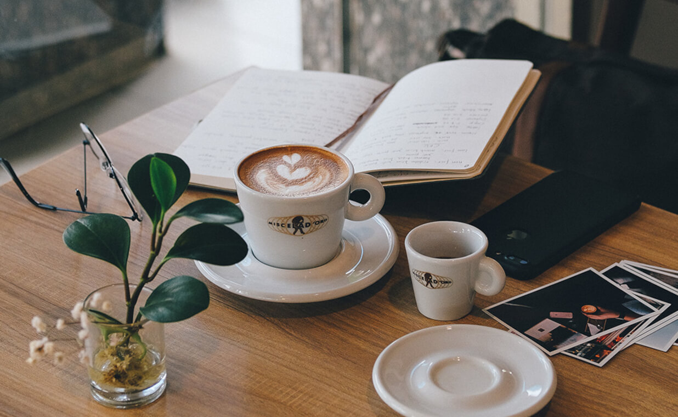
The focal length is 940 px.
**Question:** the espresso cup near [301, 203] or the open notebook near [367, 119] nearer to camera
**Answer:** the espresso cup

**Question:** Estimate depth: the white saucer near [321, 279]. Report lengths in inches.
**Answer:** 24.5 in

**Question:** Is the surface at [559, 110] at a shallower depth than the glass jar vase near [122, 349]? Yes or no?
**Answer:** no

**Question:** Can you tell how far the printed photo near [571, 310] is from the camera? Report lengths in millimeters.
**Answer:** 614 mm

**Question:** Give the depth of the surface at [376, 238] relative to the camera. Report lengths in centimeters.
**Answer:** 66.9 cm

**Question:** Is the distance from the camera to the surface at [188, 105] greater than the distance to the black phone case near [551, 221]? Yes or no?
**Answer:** yes

